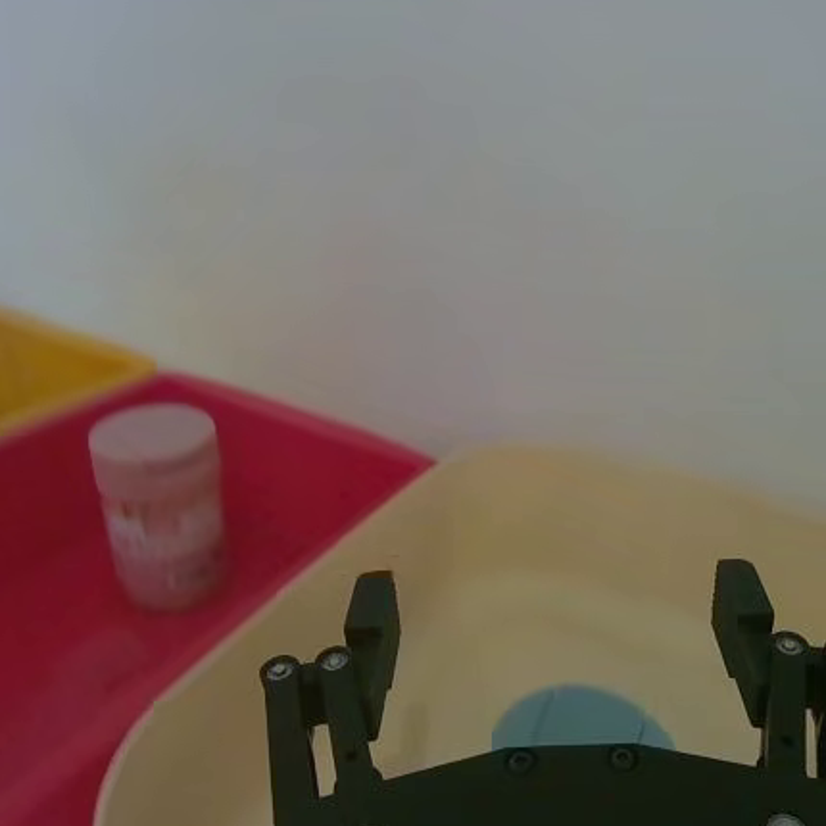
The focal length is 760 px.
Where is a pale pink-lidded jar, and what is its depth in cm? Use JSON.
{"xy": [152, 452], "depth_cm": 30.6}
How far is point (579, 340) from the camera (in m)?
0.39
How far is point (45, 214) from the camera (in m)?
0.54
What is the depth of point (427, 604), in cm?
33.8
